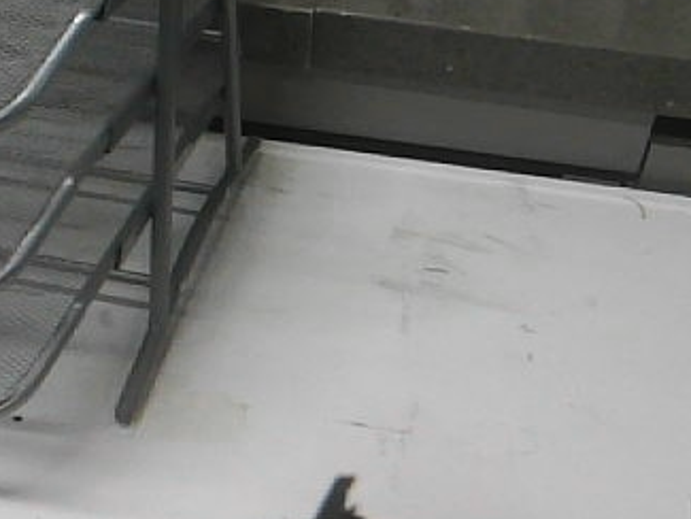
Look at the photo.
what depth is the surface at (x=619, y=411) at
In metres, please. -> Estimated at 0.517 metres.
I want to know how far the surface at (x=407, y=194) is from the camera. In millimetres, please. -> 673 millimetres, roughly.
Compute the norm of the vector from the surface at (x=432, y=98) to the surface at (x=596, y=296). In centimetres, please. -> 17.5 centimetres
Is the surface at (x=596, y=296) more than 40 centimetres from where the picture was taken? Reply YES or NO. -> YES
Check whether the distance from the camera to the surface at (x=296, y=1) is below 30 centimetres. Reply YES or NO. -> NO
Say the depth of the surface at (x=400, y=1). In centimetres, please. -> Roughly 68.5 centimetres from the viewpoint.
